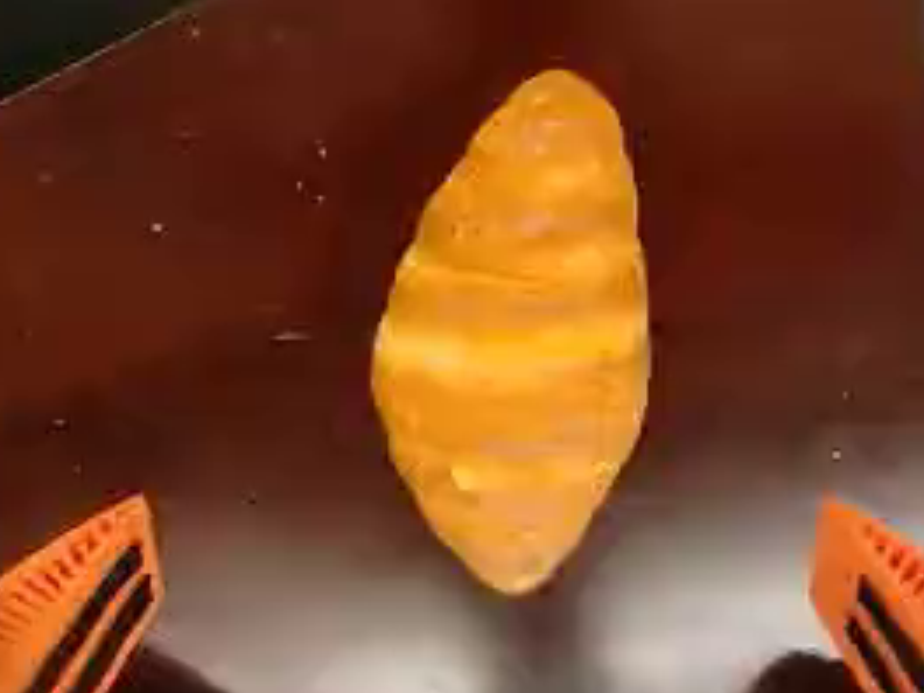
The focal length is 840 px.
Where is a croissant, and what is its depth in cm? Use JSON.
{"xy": [509, 341], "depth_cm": 18.2}
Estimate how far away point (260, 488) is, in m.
0.253
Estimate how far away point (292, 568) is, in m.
0.268
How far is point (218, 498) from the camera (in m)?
0.256
